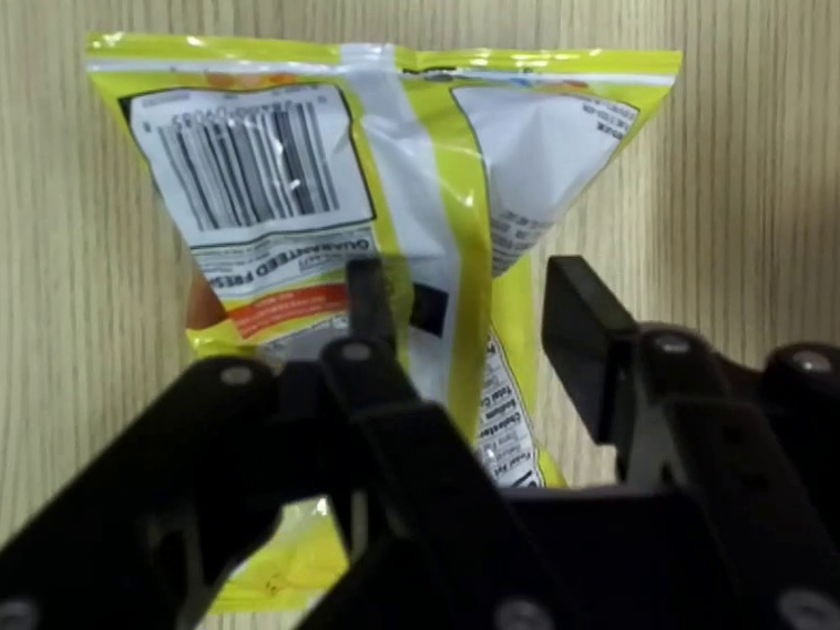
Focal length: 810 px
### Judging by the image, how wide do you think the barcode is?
1.2 inches

